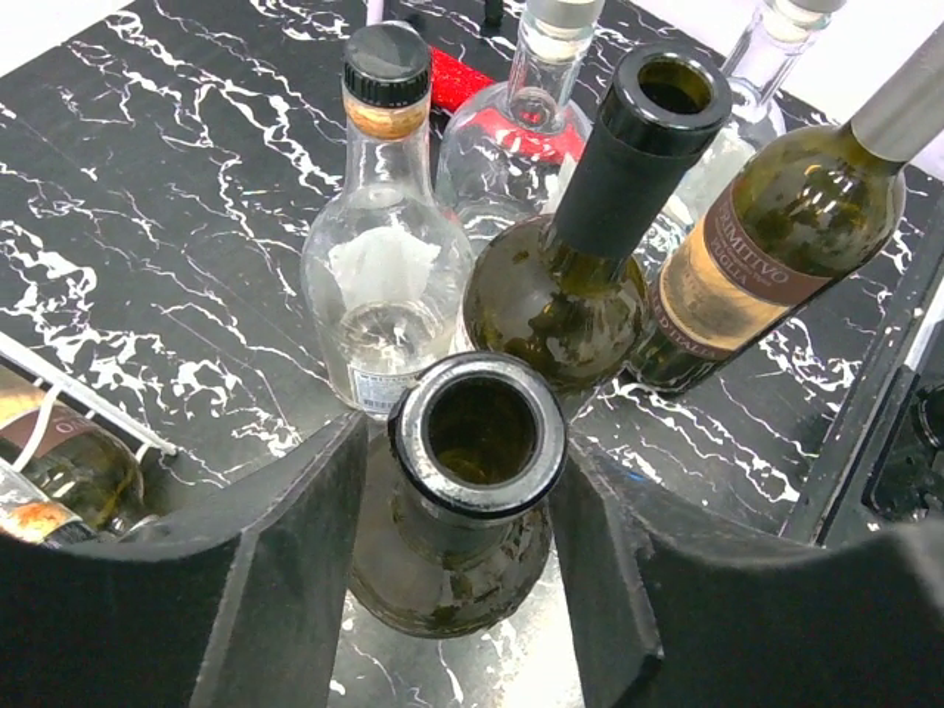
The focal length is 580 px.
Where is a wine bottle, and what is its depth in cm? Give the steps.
Location: (814, 205)
Edges: (755, 158), (841, 278)
Apparent span = √((841 − 755)² + (278 − 158)²) = 148 px
Physical span ≈ 6.9 cm
Distance from the camera = focal length × physical span / apparent span = 580 × 6.9 / 148 = 27.0 cm
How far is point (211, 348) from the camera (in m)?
0.403
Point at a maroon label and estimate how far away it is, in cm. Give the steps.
Location: (761, 276)
Edges: (708, 212), (802, 301)
Apparent span = √((802 − 708)² + (301 − 212)²) = 129 px
Physical span ≈ 6.5 cm
Distance from the camera = focal length × physical span / apparent span = 580 × 6.5 / 129 = 29.2 cm
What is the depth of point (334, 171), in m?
0.476
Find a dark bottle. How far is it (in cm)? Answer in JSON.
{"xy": [555, 291], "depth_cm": 20.0}
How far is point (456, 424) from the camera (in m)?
0.115
